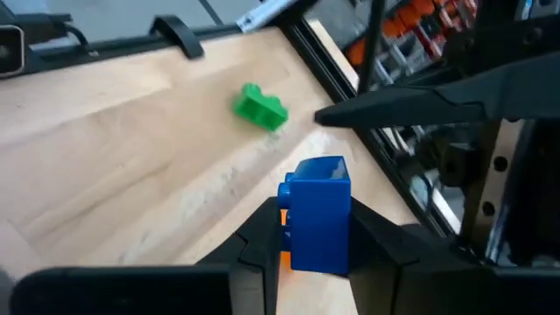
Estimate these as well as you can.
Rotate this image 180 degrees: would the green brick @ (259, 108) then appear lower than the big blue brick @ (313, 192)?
yes
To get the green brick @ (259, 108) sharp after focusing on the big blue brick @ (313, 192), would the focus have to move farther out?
yes
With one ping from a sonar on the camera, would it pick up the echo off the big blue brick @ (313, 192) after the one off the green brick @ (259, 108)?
no
